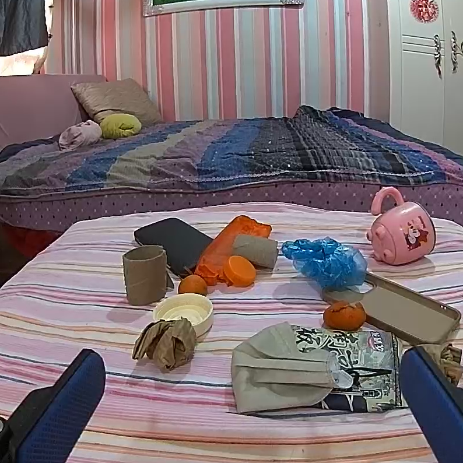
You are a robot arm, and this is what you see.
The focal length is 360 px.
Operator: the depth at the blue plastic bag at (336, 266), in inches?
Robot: 15.2 in
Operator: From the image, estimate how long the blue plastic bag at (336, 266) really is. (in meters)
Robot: 0.102 m
